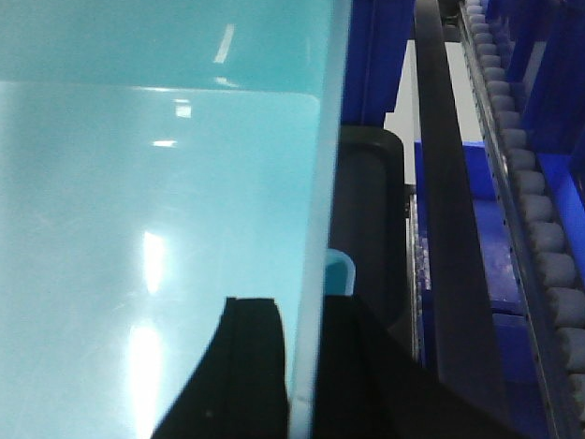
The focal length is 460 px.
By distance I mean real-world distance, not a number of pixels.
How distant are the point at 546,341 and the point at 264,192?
277 mm

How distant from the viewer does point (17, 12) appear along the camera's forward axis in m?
0.217

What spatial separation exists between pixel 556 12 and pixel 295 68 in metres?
0.312

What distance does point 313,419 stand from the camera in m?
0.074

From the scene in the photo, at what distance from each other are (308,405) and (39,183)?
0.195 metres

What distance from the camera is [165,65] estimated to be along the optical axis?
230 mm

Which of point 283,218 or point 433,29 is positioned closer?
point 283,218

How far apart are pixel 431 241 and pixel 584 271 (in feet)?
0.432

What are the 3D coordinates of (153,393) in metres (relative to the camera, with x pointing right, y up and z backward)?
(-0.060, -0.075, -0.203)

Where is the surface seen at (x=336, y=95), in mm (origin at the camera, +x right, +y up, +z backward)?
(12, 35, -130)

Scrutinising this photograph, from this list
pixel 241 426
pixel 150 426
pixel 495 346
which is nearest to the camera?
pixel 241 426

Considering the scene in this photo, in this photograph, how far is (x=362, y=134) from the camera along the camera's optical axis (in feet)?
1.604

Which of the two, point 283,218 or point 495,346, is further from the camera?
point 495,346

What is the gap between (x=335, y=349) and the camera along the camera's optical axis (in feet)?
0.295

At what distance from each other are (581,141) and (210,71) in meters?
0.376

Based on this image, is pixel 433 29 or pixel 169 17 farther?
pixel 433 29

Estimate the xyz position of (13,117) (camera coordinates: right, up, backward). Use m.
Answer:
(-0.138, 0.051, -0.228)

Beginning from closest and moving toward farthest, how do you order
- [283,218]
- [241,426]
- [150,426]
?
[241,426]
[150,426]
[283,218]

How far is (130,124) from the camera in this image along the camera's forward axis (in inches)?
8.91

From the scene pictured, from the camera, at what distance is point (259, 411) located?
0.247 ft

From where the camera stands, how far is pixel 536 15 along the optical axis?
496mm

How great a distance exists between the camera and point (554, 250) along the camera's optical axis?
0.413 meters

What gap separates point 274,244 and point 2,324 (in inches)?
5.04
